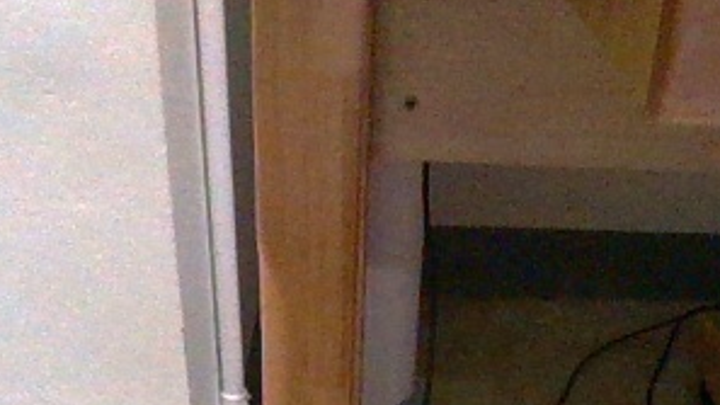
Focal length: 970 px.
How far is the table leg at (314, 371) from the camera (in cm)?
40.0
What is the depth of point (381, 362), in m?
1.031
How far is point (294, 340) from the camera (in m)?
0.386
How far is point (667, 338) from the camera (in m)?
1.450
